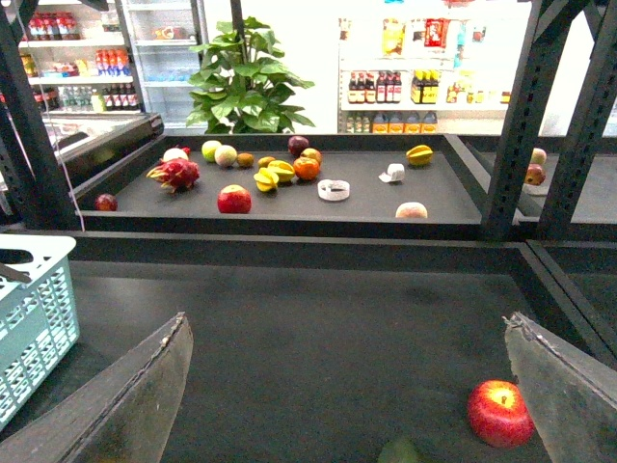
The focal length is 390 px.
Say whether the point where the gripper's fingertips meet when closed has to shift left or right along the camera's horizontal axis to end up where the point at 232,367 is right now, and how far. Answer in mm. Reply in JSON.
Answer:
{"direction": "left", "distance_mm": 132}

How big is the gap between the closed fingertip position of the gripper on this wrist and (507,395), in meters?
0.504

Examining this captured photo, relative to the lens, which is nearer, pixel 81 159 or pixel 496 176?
pixel 496 176

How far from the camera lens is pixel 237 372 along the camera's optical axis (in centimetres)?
61.5

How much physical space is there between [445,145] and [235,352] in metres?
1.169

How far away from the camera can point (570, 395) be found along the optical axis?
7.7cm

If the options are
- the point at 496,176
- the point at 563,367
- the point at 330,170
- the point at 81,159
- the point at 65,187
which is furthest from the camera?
the point at 330,170

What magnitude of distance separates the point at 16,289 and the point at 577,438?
62.1cm

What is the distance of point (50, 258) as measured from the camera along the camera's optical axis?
0.583 metres

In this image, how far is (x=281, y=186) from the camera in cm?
123.9

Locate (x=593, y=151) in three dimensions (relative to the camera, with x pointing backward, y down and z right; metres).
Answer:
(-0.742, -0.164, 0.556)

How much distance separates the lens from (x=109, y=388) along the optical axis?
7.2cm

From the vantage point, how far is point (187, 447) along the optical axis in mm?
511

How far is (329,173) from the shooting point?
52.41 inches

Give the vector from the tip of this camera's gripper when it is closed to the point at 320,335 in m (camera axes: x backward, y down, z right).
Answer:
(-0.581, 0.153, 0.013)

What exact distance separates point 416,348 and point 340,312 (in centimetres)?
15.5

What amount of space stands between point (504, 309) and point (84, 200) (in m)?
1.079

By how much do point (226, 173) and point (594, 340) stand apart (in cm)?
112.0

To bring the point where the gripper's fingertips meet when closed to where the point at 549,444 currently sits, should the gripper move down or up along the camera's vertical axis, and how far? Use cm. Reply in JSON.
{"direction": "down", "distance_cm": 2.3}

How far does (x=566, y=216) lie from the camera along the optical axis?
825 mm

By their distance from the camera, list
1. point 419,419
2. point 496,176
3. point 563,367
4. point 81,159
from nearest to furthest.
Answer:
point 563,367 → point 419,419 → point 496,176 → point 81,159

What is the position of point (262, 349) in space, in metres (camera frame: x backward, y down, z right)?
(-0.656, 0.194, -0.079)

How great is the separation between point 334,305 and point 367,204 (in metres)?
0.452

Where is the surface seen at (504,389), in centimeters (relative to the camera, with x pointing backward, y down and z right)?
(-50.6, 20.4, 26.0)

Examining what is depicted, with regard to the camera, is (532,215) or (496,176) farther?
(532,215)

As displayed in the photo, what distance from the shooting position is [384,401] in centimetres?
56.5

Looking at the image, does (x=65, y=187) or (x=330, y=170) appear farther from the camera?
(x=330, y=170)
